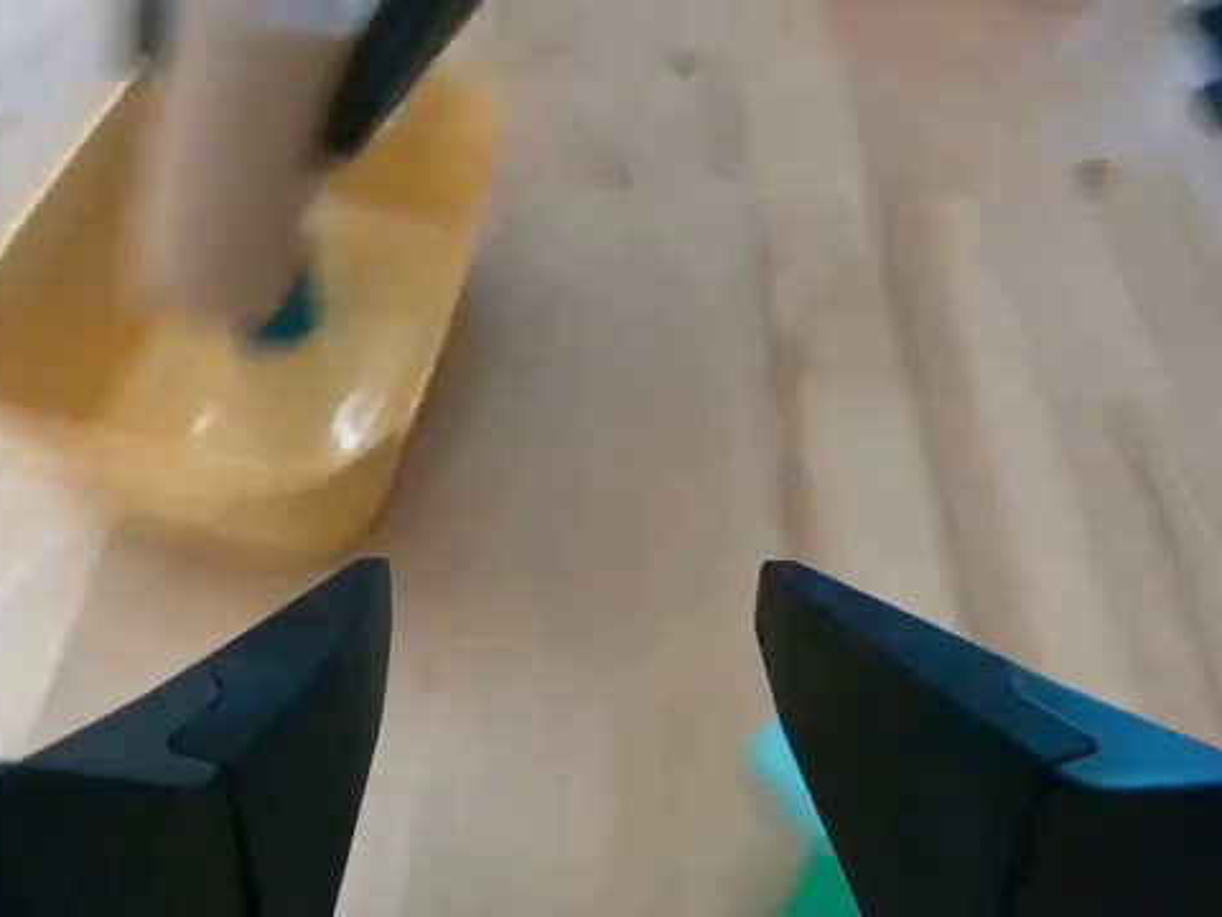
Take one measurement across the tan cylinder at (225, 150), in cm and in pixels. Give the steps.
True size ≈ 2.8 cm
Endpoints: (152, 134), (318, 171)
Size in the image = sqrt((318 - 152)^2 + (171 - 134)^2) = 170 px
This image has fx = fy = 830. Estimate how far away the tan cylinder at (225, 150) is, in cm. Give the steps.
Distance from the camera = focal length * true size / size in the image = 830 * 2.8 / 170 = 13.7 cm
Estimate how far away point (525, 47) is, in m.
0.35
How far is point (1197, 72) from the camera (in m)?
0.38
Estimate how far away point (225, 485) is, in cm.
17.7
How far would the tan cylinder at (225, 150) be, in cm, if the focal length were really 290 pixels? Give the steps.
Distance from the camera = focal length * true size / size in the image = 290 * 2.8 / 170 = 4.8 cm
